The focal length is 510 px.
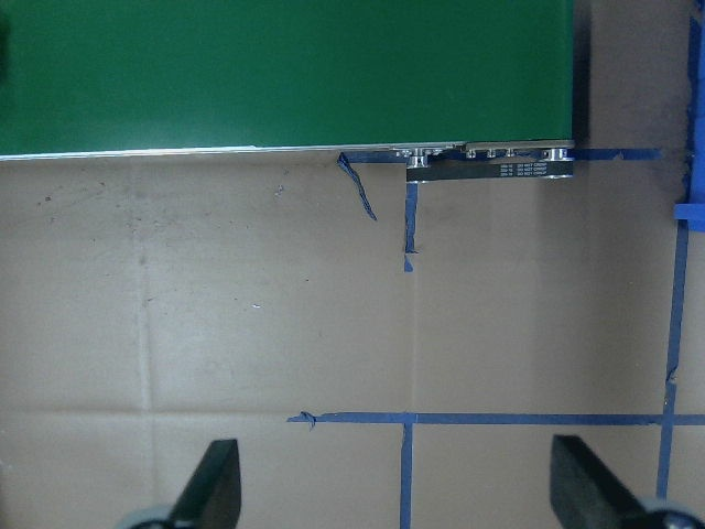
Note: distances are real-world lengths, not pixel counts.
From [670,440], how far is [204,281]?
45.5 centimetres

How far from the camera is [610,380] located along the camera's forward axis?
46.7 centimetres

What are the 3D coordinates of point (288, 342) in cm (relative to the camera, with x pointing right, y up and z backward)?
(-6.2, -7.2, -47.4)

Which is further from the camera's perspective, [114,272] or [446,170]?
[114,272]

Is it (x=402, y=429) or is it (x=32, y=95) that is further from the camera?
(x=402, y=429)

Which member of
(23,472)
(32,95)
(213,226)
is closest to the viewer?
(32,95)

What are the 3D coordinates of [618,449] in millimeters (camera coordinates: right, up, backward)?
(245, -172, -475)

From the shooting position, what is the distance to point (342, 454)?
19.11 inches

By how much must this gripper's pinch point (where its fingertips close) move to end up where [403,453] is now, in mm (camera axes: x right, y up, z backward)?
(34, -120, -323)

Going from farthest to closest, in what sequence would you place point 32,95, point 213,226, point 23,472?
1. point 23,472
2. point 213,226
3. point 32,95

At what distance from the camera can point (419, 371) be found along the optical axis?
47.3 centimetres

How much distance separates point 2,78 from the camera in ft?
1.271

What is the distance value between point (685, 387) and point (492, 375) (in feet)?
0.576

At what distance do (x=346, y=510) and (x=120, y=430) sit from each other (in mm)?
230

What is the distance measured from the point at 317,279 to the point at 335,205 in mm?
69

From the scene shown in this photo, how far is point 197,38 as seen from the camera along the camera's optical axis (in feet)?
1.245

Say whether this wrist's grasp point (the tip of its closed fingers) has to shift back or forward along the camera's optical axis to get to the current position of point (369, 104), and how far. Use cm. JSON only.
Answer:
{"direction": "forward", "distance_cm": 21.8}

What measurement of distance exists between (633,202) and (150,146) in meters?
0.405

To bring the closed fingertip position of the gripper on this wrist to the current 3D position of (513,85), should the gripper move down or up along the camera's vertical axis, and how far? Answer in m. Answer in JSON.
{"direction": "up", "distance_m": 0.188}

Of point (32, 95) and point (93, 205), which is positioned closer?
point (32, 95)

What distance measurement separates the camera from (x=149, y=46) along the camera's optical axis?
0.381 metres

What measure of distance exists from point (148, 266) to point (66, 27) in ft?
0.663

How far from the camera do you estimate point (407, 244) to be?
0.459 meters

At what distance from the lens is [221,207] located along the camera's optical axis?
0.461m

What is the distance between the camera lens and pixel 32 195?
466 millimetres

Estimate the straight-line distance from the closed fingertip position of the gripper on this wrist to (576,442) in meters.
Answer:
0.054

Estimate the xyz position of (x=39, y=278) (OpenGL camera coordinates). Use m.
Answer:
(-0.294, -0.013, -0.475)
